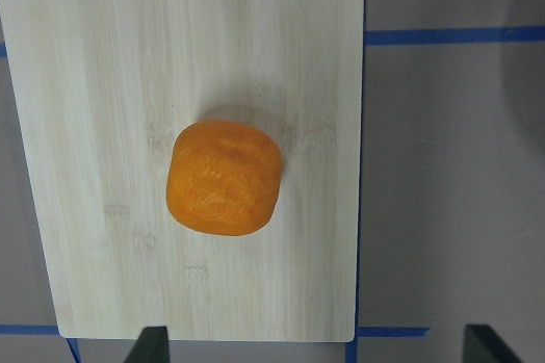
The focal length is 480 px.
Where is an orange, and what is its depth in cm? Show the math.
Position in the image: (226, 165)
Edge pixels: (214, 233), (234, 121)
Apparent size = √((234 − 214)² + (233 − 121)²) = 114 px
True size ≈ 7.0 cm
Depth = focal length × true size / apparent size = 480 × 7.0 / 114 = 29.5 cm
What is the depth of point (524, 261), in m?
0.374
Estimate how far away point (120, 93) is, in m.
0.334
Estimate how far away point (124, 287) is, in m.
0.383
